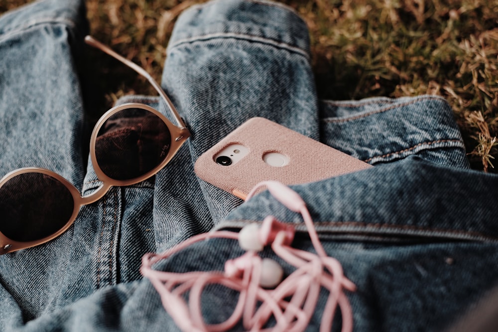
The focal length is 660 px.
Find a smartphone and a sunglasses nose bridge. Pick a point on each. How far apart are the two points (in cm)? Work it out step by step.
Smartphone: at (270, 158), depth ~ 38.6 cm
Sunglasses nose bridge: at (95, 194), depth ~ 38.8 cm
Gap in the image plane ~ 10.5 cm
Depth gap = 38.8 - 38.6 = 0.2 cm
Straight-line distance = sqrt(gap in the image plane**2 + depth gap**2) = sqrt(10.5**2 + 0.2**2) = 10.5 cm
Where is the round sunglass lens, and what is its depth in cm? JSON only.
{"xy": [132, 144], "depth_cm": 39.3}
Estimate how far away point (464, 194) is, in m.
0.323
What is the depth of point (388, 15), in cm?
52.9
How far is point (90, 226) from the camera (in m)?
0.384
